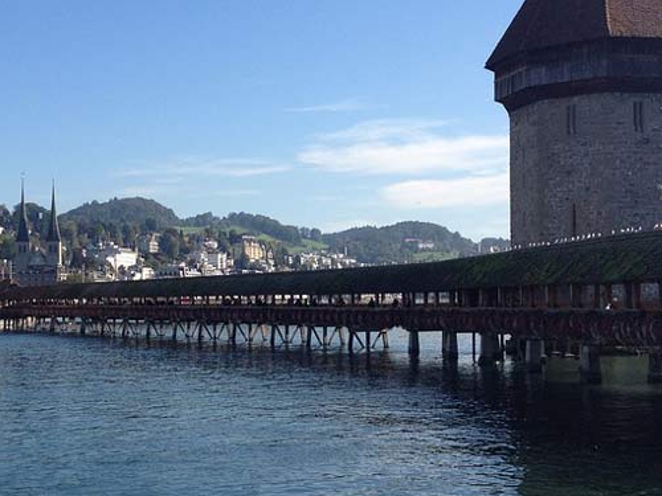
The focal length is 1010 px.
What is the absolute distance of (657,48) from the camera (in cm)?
7953

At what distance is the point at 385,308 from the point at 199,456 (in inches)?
1813

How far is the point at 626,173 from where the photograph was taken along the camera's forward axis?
260 feet

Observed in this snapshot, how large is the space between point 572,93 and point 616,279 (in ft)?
123

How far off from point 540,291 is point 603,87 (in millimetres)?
24087

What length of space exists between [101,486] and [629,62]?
2504 inches

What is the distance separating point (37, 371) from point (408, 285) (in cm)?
2678

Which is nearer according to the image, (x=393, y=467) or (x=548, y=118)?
(x=393, y=467)

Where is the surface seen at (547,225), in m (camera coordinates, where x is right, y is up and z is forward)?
(16.85, 1.72, 81.92)

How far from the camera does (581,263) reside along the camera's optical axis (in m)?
50.2

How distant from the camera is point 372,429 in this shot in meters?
37.0

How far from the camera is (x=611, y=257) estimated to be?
47.8 m

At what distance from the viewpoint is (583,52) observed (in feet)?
260

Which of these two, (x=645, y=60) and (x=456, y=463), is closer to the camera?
(x=456, y=463)

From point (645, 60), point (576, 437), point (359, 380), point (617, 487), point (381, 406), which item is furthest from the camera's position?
point (645, 60)

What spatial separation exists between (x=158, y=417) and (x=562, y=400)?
19005 millimetres

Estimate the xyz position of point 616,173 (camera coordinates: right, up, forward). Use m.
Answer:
(21.36, 5.54, 79.45)

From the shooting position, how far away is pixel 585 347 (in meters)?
53.6

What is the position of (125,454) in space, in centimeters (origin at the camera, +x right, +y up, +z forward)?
(-634, -639, 3059)

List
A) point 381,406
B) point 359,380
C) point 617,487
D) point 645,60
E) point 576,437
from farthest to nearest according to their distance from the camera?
point 645,60, point 359,380, point 381,406, point 576,437, point 617,487

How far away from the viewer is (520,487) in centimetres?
2638

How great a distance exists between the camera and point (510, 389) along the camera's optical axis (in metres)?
53.1

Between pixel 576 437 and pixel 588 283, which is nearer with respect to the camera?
pixel 576 437
